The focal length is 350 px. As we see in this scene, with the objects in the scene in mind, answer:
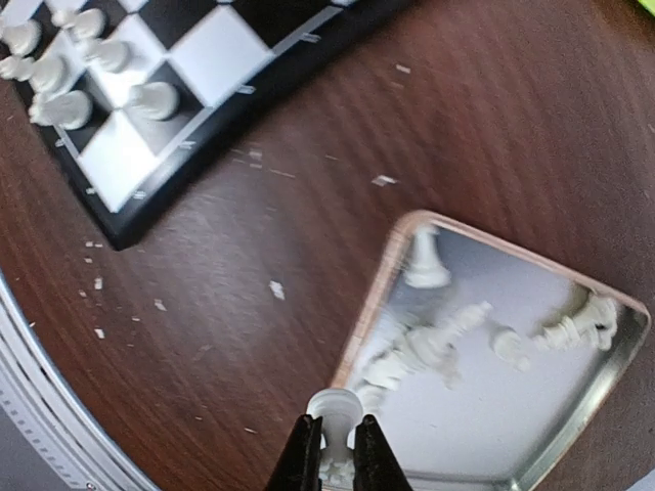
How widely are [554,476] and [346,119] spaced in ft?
0.961

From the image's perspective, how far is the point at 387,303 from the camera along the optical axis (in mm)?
154

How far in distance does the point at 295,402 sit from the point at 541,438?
16.7 cm

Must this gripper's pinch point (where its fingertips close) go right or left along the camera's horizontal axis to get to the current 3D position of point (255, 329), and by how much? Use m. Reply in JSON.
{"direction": "left", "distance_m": 0.039}

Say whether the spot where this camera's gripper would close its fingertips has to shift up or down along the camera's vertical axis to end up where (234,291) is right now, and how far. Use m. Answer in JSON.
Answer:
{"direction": "up", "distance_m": 0.032}

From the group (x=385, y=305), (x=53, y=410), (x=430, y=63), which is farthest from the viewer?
(x=53, y=410)

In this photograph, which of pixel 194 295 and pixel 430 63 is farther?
pixel 194 295

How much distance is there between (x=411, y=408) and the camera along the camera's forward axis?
0.170 meters

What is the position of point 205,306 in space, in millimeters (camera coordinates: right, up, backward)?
(-62, -31, -161)

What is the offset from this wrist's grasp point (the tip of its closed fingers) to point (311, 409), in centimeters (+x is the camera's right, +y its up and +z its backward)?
(-0.8, 0.1, -1.1)

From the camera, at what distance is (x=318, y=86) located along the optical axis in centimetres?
13.4

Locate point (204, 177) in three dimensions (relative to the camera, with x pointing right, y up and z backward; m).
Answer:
(-0.057, 0.029, -0.145)

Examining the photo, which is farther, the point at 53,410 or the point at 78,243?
the point at 53,410

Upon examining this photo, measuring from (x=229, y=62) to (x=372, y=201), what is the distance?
8.1 centimetres

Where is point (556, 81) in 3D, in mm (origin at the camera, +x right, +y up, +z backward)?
(105, 76, -128)

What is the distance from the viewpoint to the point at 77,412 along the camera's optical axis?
0.613 ft

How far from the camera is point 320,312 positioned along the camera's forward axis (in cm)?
15.9

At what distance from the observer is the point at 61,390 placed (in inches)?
7.18

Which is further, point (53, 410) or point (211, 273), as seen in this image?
point (53, 410)

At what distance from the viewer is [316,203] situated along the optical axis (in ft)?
0.481

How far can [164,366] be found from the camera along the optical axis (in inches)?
6.75

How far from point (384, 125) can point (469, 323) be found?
3.58 inches

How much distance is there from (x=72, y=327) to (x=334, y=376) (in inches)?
6.42

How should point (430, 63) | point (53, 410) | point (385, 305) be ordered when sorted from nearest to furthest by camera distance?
1. point (430, 63)
2. point (385, 305)
3. point (53, 410)

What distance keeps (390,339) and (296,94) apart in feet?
0.385

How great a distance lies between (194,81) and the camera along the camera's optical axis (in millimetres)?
120

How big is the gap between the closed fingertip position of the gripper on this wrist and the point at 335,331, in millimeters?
70
